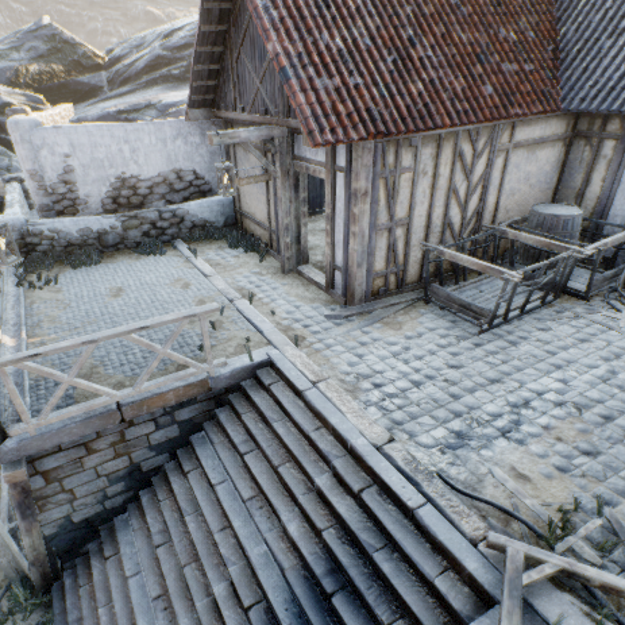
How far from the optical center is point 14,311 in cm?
839

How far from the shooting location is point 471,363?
670cm

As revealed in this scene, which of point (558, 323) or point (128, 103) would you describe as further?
point (128, 103)

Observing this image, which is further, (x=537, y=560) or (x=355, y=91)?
(x=355, y=91)

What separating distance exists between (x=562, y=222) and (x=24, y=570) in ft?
37.7

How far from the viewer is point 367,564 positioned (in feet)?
14.5

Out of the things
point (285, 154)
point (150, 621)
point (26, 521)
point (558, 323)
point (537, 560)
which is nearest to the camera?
point (537, 560)

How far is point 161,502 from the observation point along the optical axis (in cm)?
629

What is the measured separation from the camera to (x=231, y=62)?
9373mm

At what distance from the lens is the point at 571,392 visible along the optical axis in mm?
6109

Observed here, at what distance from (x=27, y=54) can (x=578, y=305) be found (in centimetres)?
2612

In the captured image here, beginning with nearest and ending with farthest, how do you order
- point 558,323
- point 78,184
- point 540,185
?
point 558,323 → point 540,185 → point 78,184

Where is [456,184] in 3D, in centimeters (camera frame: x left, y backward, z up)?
(-259, -836, 229)

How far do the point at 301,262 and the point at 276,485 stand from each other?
544 centimetres

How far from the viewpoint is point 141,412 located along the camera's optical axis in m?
6.01

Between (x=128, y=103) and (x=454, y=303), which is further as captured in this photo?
(x=128, y=103)

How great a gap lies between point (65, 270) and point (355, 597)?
9727mm

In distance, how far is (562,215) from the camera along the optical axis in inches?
349

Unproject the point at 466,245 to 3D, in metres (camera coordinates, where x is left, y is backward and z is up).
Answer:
(-2.86, -8.57, 1.23)

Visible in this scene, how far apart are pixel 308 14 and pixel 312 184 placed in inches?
241

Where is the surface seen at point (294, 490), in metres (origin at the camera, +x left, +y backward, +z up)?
(0.23, -5.24, -2.24)

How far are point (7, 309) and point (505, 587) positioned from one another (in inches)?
373

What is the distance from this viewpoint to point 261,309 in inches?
328
